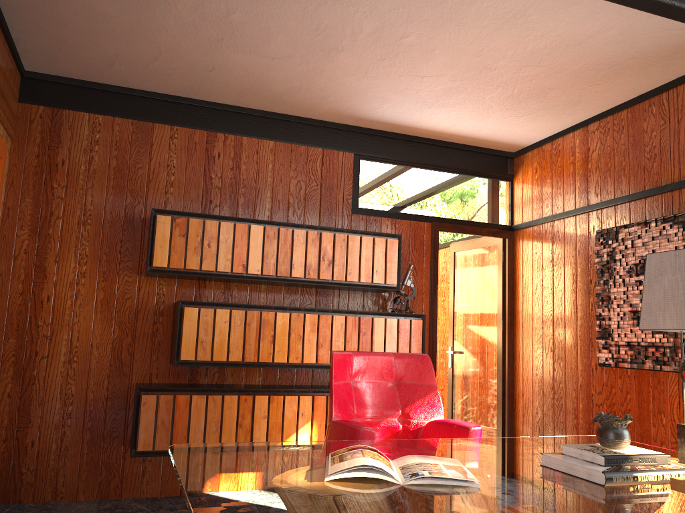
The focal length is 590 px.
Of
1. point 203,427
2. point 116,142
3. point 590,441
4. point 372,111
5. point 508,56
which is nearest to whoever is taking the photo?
point 590,441

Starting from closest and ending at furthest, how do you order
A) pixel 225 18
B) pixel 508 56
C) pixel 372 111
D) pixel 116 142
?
pixel 225 18
pixel 508 56
pixel 116 142
pixel 372 111

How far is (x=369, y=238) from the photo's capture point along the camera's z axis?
400 centimetres

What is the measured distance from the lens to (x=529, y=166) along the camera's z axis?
4.66 meters

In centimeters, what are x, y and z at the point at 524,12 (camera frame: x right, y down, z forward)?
(86, -115, 280)

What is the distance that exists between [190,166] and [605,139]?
275 cm

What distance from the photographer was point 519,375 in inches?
179

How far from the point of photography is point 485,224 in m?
4.71

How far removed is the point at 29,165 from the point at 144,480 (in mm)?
2060

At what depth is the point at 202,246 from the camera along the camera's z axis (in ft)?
11.9

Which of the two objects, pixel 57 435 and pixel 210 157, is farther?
pixel 210 157

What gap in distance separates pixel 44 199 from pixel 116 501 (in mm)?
1876

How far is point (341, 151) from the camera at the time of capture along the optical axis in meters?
4.35

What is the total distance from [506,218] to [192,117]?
2.55 m

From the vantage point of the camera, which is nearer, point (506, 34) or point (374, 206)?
point (506, 34)

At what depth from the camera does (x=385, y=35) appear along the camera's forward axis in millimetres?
3064

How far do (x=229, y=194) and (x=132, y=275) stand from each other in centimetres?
83

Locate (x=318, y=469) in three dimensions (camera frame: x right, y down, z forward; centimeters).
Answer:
(-7, 63, 174)

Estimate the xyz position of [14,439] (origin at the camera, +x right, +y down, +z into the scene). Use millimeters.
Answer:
(-1900, 1063, 3434)

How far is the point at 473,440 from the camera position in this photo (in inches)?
93.5

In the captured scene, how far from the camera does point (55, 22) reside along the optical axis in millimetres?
3067

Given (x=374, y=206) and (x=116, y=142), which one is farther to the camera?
(x=374, y=206)

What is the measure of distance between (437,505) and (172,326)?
8.98ft
